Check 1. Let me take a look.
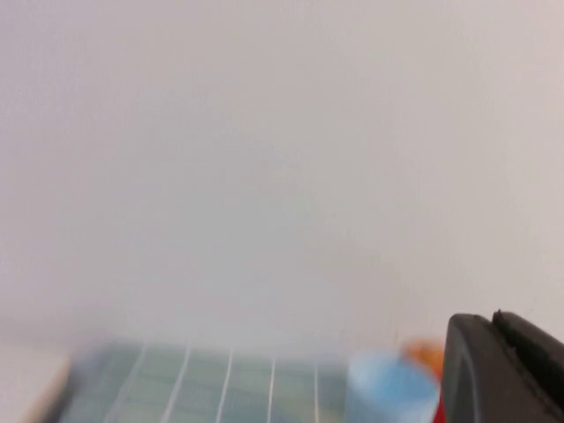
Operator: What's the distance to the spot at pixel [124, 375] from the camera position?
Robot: It's 53.0 cm away.
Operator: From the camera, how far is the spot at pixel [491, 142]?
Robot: The depth is 53.6 cm.
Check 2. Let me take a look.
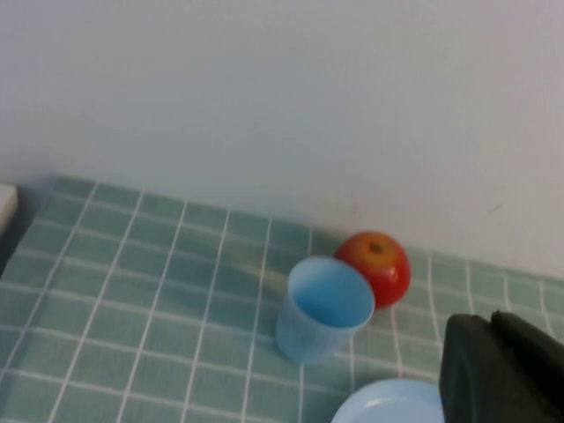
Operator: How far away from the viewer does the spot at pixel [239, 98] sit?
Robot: Around 50.3 cm.
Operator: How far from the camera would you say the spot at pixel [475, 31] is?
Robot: 44.7 cm, roughly.
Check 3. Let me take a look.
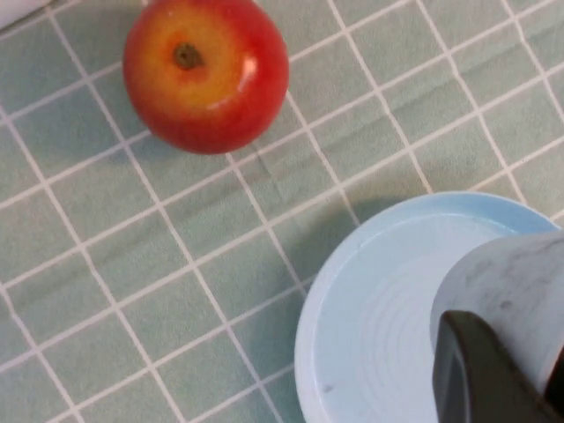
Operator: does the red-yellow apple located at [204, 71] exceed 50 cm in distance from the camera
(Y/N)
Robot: N
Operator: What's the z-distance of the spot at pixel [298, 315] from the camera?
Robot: 30.5 cm or so.
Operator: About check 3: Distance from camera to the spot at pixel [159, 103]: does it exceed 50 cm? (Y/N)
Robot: N
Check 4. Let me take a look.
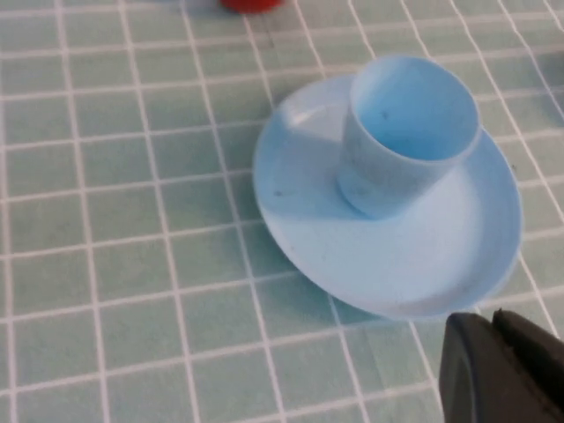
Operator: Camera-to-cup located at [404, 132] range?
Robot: Around 36.3 cm.
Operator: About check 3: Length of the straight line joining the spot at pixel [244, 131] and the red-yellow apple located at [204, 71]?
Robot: About 3.4 cm.
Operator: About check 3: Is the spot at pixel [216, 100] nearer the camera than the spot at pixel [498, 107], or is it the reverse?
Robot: The spot at pixel [216, 100] is the nearer one.
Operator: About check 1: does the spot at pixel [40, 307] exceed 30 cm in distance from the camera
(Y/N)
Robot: Y
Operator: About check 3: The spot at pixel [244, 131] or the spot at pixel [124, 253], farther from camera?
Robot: The spot at pixel [124, 253], it's more distant.
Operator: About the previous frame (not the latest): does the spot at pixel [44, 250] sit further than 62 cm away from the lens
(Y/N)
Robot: N
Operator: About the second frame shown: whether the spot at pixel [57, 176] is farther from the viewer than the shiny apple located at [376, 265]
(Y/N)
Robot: Y
